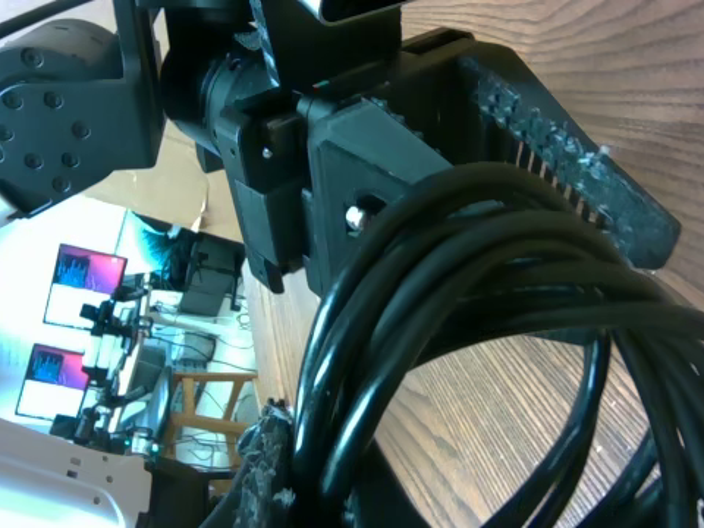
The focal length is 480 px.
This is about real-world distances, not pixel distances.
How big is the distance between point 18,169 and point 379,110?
0.513 ft

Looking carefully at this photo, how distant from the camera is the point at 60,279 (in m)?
2.784

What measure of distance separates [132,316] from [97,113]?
273.3 centimetres

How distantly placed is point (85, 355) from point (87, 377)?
133 mm

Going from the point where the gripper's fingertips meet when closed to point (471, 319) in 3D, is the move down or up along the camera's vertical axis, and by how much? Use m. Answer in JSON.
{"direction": "up", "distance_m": 0.025}

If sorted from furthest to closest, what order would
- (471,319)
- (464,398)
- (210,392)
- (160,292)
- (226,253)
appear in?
(226,253) → (160,292) → (210,392) → (464,398) → (471,319)

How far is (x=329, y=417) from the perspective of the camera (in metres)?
0.077

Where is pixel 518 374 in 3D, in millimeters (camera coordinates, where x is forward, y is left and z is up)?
(282, -97, -65)

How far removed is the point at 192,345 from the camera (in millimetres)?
3491

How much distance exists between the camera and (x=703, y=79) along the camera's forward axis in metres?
0.230

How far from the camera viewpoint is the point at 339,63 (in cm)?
14.1

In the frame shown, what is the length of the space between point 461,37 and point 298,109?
7.2cm

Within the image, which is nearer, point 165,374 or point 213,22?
point 213,22

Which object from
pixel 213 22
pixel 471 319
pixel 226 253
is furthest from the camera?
pixel 226 253

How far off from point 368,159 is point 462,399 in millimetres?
243

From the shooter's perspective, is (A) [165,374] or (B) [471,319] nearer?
(B) [471,319]

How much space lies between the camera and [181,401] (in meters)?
2.159

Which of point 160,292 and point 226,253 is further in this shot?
point 226,253

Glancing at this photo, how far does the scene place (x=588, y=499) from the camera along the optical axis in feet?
0.744

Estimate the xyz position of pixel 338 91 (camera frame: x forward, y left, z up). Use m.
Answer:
(0.131, 0.004, 0.048)

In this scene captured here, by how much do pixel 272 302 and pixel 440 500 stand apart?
0.457 metres

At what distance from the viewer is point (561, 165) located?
13.2 centimetres

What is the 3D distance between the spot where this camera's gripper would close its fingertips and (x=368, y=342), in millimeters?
30

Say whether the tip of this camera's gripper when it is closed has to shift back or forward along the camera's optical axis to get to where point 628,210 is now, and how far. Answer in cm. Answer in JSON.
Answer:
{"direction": "forward", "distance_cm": 2.7}

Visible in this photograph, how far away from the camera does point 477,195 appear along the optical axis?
0.091m

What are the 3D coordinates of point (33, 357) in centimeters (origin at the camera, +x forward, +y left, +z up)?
(276.2, 191.5, -55.9)

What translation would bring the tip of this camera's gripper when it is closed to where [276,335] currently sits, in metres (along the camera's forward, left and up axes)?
(0.568, 0.102, -0.065)
